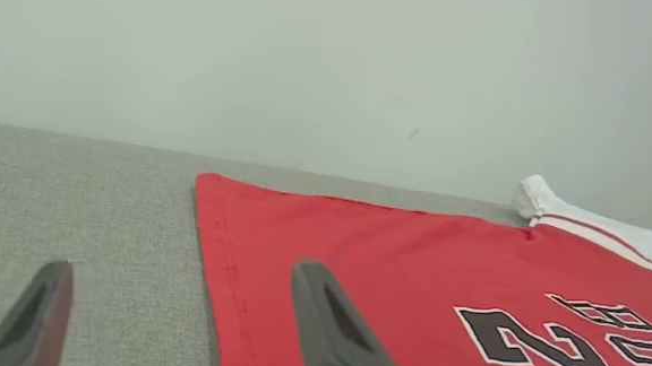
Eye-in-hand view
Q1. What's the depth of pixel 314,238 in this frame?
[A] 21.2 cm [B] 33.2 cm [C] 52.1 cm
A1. [B] 33.2 cm

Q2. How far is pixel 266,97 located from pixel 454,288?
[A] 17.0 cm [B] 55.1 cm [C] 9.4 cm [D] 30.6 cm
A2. [D] 30.6 cm

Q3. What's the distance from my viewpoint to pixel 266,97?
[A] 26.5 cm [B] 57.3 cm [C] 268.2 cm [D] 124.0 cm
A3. [B] 57.3 cm

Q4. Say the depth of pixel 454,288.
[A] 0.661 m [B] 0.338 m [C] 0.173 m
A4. [B] 0.338 m

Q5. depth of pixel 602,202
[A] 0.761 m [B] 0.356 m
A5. [A] 0.761 m

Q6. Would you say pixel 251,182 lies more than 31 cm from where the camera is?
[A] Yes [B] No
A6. [A] Yes

